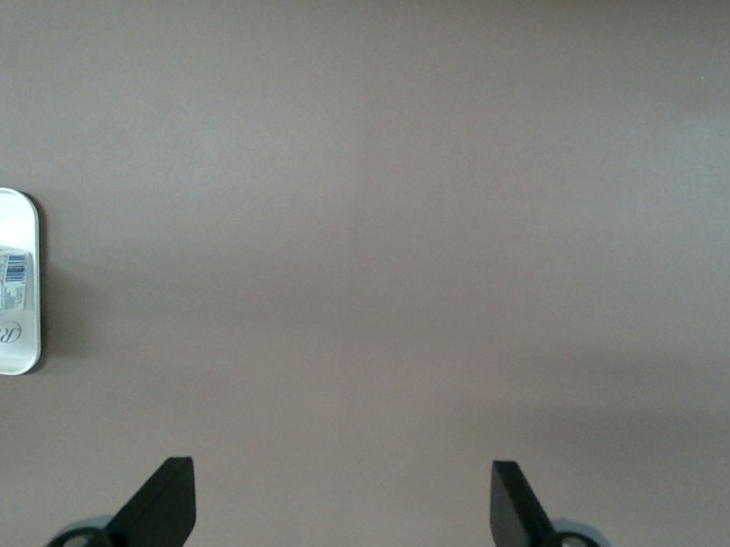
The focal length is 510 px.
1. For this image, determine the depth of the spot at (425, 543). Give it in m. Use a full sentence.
The spot at (425, 543) has a depth from the camera of 0.59 m.
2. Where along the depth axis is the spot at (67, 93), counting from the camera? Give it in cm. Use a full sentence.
Along the camera's viewing axis, the spot at (67, 93) is 58 cm out.
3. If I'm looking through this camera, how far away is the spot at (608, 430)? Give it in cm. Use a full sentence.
The camera is separated from the spot at (608, 430) by 56 cm.
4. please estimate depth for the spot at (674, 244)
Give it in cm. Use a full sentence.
Relative to the camera, the spot at (674, 244) sits at a depth of 53 cm.
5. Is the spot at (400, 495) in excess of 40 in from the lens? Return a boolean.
False
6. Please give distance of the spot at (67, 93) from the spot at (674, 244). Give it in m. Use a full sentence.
The Euclidean distance from the spot at (67, 93) to the spot at (674, 244) measures 0.69 m.
